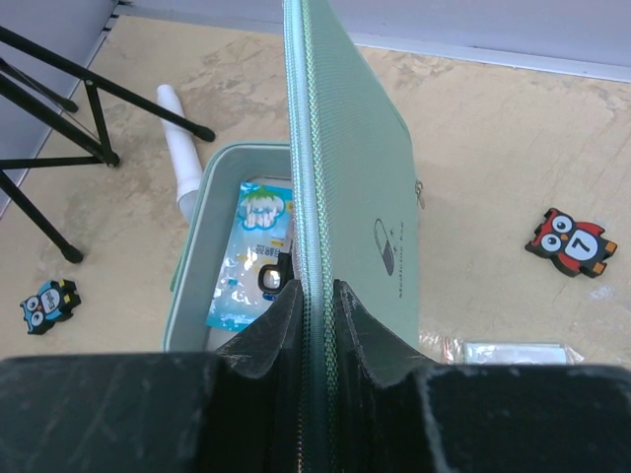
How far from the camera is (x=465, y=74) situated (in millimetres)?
481

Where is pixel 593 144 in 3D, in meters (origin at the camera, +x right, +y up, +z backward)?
(0.297, 0.108, -0.422)

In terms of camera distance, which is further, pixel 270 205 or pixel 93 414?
pixel 270 205

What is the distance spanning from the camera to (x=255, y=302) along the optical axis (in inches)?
16.83

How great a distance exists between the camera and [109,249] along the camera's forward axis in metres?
0.517

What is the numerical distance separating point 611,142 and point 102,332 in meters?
0.636

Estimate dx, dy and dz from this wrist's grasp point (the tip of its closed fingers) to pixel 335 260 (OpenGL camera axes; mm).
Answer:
(6, 11, 4)

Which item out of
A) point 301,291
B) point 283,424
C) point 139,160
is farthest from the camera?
point 139,160

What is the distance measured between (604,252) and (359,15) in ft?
1.383

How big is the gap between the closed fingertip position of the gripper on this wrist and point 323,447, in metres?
0.058

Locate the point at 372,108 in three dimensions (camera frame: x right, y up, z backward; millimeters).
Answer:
(29, 78, -227)

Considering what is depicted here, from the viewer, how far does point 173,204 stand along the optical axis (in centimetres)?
51.7

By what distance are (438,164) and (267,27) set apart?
0.341 m

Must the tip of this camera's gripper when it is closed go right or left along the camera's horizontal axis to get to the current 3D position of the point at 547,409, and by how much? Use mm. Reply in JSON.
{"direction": "right", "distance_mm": 20}

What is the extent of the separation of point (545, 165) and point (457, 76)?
0.510 feet

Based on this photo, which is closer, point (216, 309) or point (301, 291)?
point (301, 291)

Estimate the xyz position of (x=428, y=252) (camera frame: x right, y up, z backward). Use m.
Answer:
(0.115, -0.011, -0.425)

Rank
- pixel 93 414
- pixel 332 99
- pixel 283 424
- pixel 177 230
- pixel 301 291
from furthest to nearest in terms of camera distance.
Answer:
pixel 177 230
pixel 332 99
pixel 301 291
pixel 283 424
pixel 93 414

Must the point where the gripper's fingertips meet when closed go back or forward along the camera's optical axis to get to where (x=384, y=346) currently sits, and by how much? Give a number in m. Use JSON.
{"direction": "back", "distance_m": 0.066}

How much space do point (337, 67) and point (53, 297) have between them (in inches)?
19.49

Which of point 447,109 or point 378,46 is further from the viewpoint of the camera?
point 378,46

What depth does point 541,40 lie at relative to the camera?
0.468 metres

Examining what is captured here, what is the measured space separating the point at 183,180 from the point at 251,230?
0.109 metres

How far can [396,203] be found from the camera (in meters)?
0.266

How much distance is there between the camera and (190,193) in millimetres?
458

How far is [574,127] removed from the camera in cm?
43.2

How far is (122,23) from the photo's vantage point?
0.649 metres
